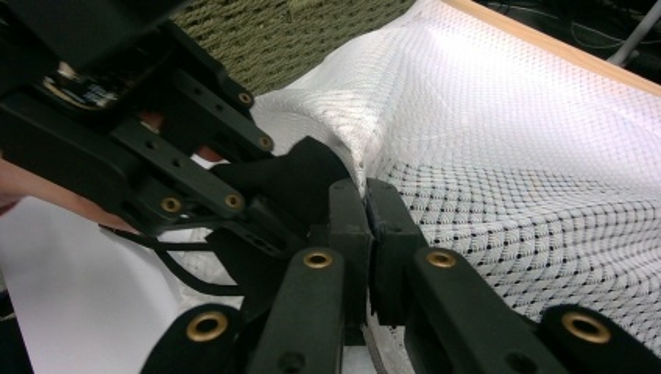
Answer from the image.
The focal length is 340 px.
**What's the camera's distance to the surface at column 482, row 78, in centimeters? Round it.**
35 centimeters

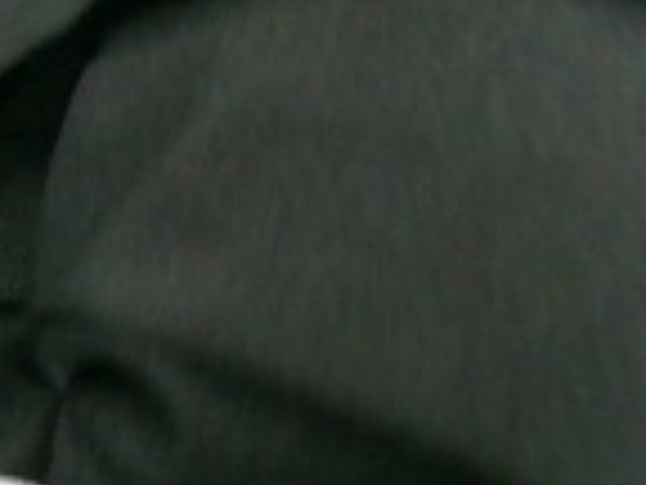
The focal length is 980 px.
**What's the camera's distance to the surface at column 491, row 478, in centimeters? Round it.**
7 centimeters

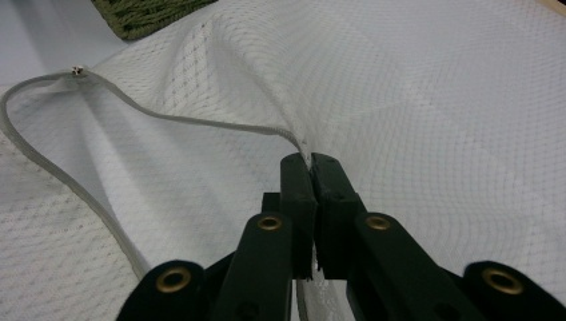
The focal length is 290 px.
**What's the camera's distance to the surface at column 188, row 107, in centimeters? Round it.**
19 centimeters

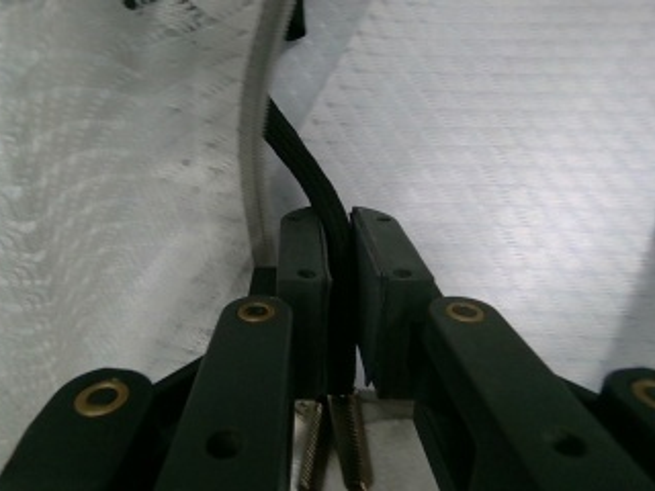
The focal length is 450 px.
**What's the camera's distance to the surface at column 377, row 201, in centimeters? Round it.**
12 centimeters

